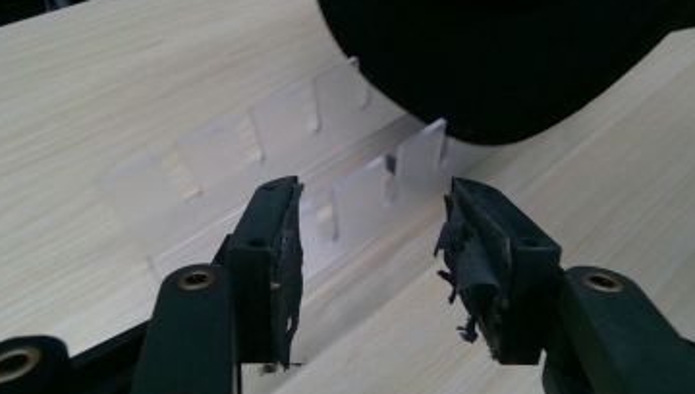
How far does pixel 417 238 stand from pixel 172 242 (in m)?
0.14

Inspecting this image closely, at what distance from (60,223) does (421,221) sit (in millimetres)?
216

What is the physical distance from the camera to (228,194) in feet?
0.76

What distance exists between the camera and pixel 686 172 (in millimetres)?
272

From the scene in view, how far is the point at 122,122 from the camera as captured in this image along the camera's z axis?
0.30m

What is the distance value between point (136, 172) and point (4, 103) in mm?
216

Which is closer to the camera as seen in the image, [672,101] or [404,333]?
[404,333]

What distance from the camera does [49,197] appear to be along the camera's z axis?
257 millimetres

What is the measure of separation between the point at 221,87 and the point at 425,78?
17.9 centimetres

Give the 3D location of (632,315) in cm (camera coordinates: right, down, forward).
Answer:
(4.2, 1.7, 6.2)

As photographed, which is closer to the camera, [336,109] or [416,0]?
[416,0]

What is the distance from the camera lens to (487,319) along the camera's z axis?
8.5cm

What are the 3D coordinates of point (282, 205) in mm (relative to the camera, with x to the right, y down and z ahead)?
(-14, 2, 90)

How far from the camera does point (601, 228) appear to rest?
0.25 meters

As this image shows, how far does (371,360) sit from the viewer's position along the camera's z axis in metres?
0.20

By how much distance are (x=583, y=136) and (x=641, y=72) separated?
0.10 meters

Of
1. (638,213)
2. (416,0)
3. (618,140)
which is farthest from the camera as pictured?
(618,140)

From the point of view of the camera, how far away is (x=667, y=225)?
0.25 meters

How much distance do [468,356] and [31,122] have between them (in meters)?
0.33

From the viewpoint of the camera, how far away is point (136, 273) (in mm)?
228

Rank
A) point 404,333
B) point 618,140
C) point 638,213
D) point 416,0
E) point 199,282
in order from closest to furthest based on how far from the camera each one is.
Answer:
point 199,282
point 416,0
point 404,333
point 638,213
point 618,140

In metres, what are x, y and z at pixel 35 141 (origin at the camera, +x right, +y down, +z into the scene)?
(-0.217, -0.038, 0.284)

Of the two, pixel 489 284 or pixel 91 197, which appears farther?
pixel 91 197
